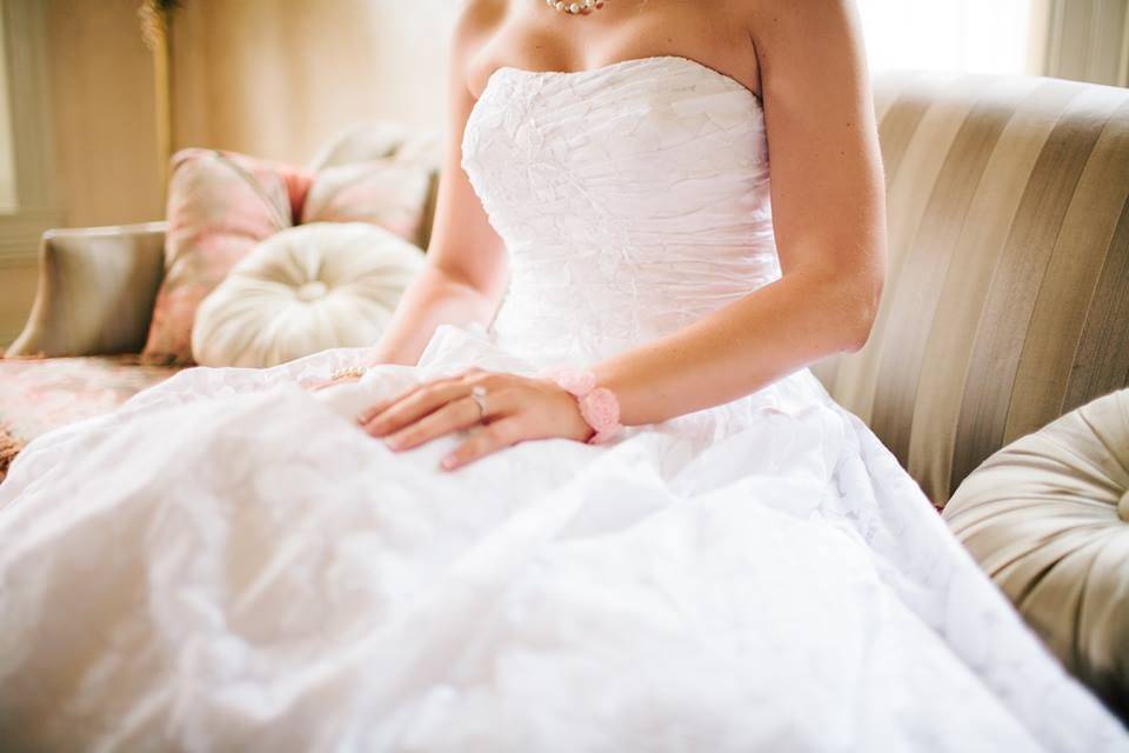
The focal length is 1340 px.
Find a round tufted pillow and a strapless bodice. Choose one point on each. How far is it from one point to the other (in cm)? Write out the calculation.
Round tufted pillow: at (305, 295), depth ≈ 187.2 cm
Strapless bodice: at (620, 200), depth ≈ 128.4 cm
Gap across the image ≈ 42.1 cm
Depth gap = 187.2 - 128.4 = 58.8 cm
Total distance = √(gap across the image² + depth gap²) = √(42.1² + 58.8²) = 72.3 cm
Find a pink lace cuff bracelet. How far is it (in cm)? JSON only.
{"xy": [590, 401], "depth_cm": 111.2}
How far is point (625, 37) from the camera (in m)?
1.28
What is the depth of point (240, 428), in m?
0.94
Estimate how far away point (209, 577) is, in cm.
89.2
